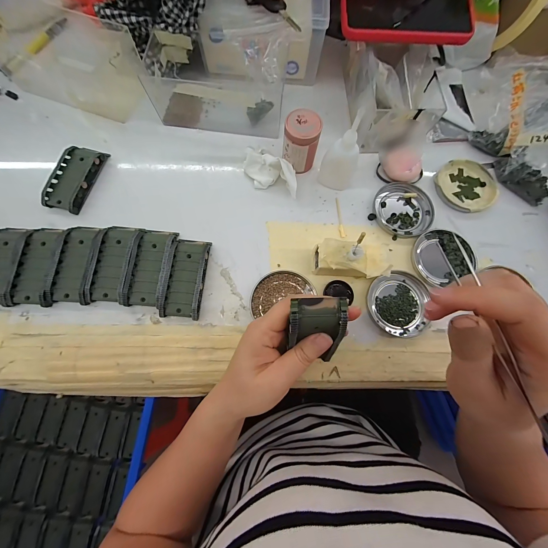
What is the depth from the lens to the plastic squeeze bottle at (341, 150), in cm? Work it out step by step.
Edges: (362, 107), (331, 189)
True size across the line of sight ~ 10.6 cm
Size in pixels = sqrt((362 - 331)**2 + (189 - 107)**2) = 88 px
Focal length ~ 250 px
Depth = focal length * true size / size in pixels = 250 * 10.6 / 88 = 30.1 cm
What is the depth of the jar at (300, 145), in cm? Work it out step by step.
Edges: (312, 110), (296, 173)
True size across the line of sight ~ 8.5 cm
Size in pixels = sqrt((312 - 296)**2 + (173 - 110)**2) = 65 px
Depth = focal length * true size / size in pixels = 250 * 8.5 / 65 = 32.7 cm
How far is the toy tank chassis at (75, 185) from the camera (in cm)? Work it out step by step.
Edges: (89, 149), (57, 208)
True size across the line of sight ~ 9.0 cm
Size in pixels = sqrt((89 - 57)**2 + (208 - 149)**2) = 67 px
Depth = focal length * true size / size in pixels = 250 * 9.0 / 67 = 33.6 cm
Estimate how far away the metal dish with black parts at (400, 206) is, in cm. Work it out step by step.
Edges: (373, 210), (434, 210)
True size across the line of sight ~ 8.3 cm
Size in pixels = 434 - 373 = 61 px
Depth = focal length * true size / size in pixels = 250 * 8.3 / 61 = 34.0 cm
